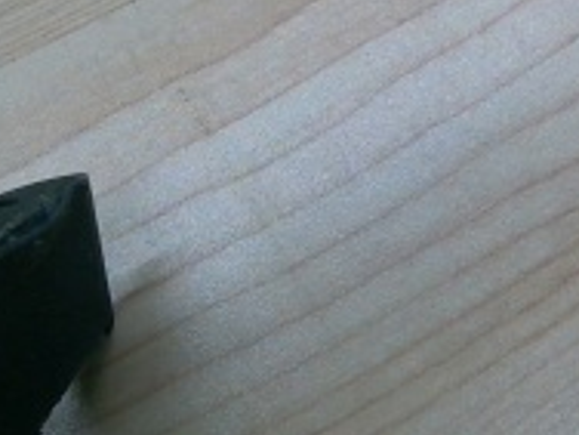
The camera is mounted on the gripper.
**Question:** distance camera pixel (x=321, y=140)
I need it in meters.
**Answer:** around 0.106 m

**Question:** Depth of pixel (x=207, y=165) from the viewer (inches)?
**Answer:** around 4.2 in

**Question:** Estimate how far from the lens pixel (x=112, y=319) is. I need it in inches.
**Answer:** around 3.8 in

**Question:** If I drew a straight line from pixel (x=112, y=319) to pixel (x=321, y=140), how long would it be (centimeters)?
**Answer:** around 4.0 cm

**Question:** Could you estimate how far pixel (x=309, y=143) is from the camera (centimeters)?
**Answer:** around 10.6 cm

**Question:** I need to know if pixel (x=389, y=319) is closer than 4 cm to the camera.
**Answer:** no

